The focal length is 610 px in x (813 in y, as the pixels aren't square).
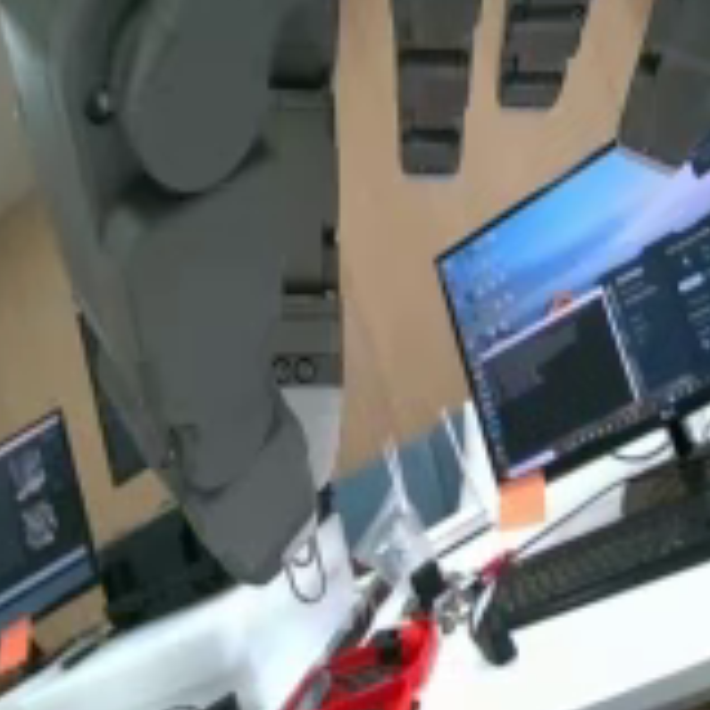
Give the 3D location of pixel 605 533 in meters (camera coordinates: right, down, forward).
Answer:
(0.288, 0.155, 0.691)

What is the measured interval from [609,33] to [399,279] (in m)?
1.128

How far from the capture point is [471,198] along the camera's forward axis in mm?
2523

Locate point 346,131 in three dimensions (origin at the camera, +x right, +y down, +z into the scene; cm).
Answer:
(-3.8, -74.4, 268.4)

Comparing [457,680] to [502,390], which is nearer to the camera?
[457,680]

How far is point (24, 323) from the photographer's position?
3185mm

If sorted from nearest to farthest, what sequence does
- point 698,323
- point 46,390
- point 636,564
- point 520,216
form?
point 636,564 → point 698,323 → point 520,216 → point 46,390

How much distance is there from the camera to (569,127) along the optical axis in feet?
7.849

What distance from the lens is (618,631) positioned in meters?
0.542

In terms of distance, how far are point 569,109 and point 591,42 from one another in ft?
0.706

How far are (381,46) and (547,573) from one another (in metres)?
2.273

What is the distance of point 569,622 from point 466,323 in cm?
43.6

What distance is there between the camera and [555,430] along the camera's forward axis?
2.923ft

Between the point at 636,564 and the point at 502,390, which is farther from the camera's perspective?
the point at 502,390

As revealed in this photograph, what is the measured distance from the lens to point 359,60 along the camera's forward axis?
265.3 centimetres

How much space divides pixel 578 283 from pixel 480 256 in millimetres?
156

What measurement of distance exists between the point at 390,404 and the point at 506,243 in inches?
68.03

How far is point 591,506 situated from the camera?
0.800 metres

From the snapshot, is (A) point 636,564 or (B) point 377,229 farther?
(B) point 377,229

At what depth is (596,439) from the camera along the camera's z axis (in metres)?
0.864

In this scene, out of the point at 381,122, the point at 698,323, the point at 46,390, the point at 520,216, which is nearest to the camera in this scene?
the point at 698,323

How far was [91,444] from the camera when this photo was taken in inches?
118.99

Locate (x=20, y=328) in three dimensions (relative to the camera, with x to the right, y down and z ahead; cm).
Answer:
(-168.5, -10.5, 319.7)
